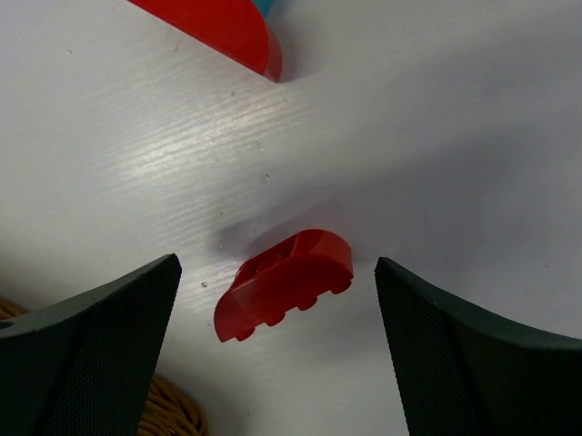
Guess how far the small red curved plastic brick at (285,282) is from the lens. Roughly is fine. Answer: Somewhere near 14 centimetres.
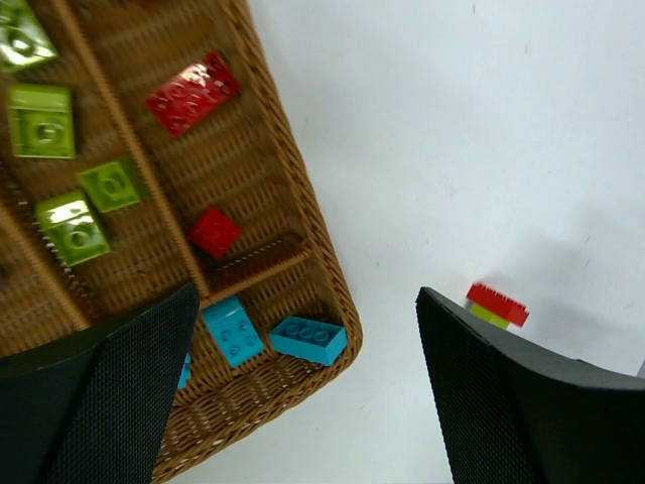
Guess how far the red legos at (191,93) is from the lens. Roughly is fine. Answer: Somewhere near 29 centimetres.
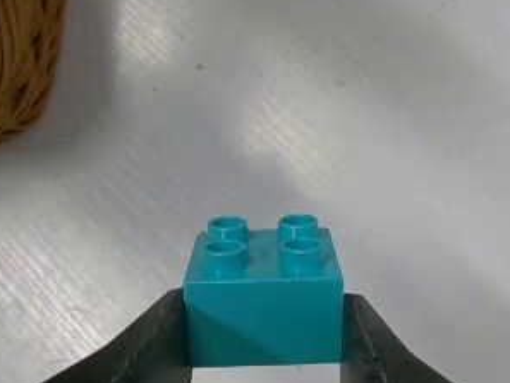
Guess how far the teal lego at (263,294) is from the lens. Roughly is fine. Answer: Somewhere near 13 centimetres.
